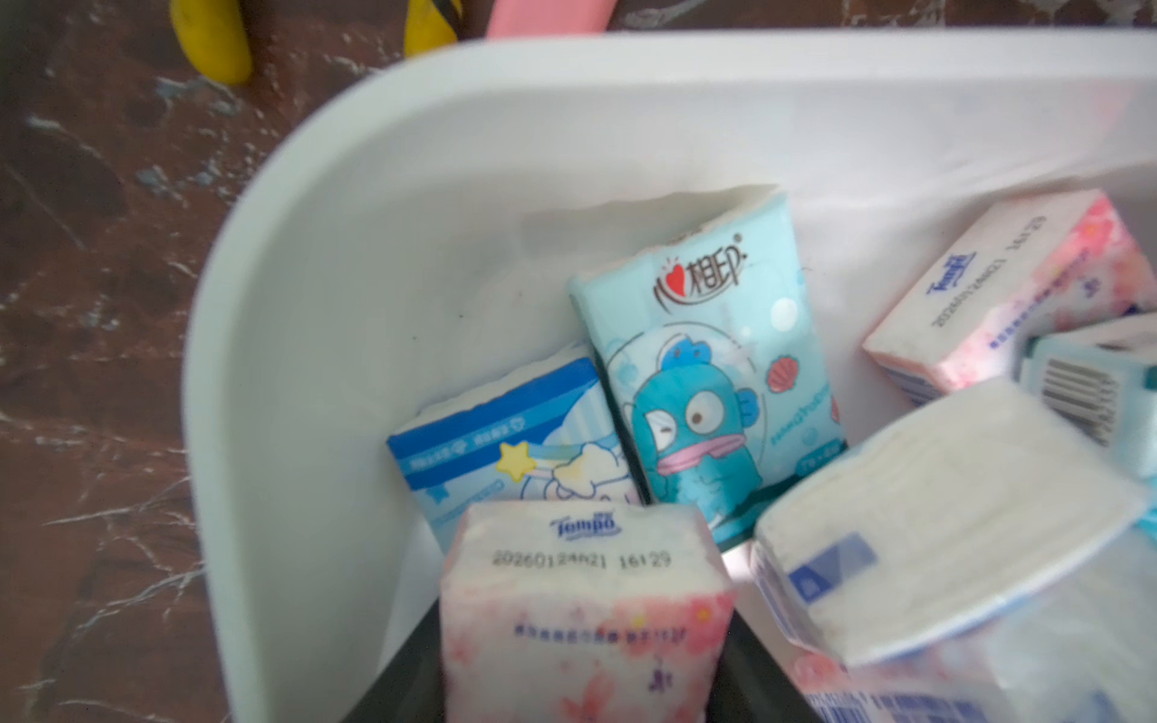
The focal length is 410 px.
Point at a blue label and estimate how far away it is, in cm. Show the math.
Location: (849, 555)
Opposite edges: (797, 590), (868, 545)
Size in the image = sqrt((868 - 797)^2 + (590 - 545)^2) = 84 px
True size: about 1.4 cm
Distance from the camera = focal length * true size / size in the image = 410 * 1.4 / 84 = 6.8 cm
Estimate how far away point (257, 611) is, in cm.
6.0
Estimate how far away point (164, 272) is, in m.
0.111
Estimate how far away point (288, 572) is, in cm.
6.5
